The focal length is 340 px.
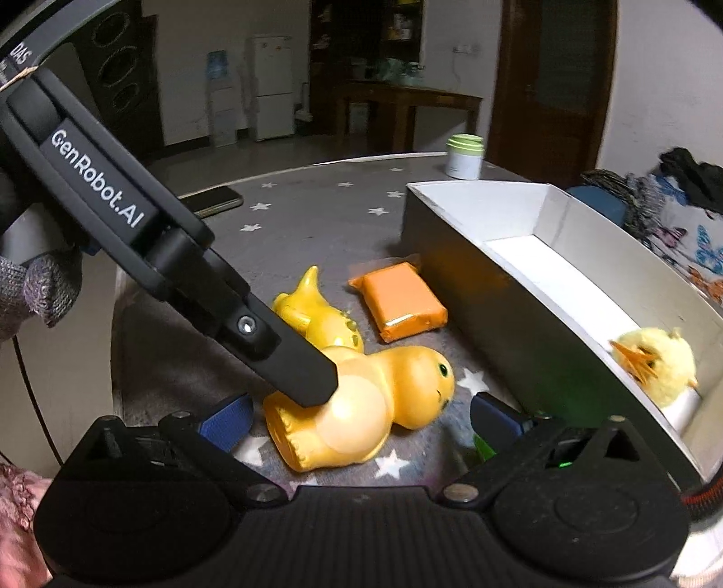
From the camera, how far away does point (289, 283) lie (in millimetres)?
268

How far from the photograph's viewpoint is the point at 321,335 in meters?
0.17

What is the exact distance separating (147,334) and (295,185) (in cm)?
31.7

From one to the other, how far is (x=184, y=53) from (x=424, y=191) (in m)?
4.28

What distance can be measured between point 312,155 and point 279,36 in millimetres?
1691

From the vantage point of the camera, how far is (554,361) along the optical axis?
0.15 metres

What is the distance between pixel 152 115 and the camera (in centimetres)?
292.7

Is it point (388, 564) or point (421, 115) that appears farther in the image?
point (421, 115)

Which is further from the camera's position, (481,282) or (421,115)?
(421,115)

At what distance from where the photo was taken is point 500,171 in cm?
59.6

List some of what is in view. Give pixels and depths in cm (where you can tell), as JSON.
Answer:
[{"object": "dinosaur", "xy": [361, 407], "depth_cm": 13.3}, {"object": "dark phone", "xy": [212, 201], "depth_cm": 38.6}, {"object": "yellow plush duck", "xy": [654, 364]}, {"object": "green lid", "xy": [465, 142], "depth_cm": 48.3}]

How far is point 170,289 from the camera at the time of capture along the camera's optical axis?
0.06 meters

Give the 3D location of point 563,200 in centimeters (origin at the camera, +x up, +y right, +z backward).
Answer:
(12.0, 21.4, -29.5)

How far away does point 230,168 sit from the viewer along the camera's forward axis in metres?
2.79

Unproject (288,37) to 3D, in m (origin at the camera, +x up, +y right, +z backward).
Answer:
(3.199, -0.846, -2.857)

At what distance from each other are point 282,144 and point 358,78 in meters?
1.28

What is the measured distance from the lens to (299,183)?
0.46 m

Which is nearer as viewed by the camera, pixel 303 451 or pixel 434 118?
pixel 303 451
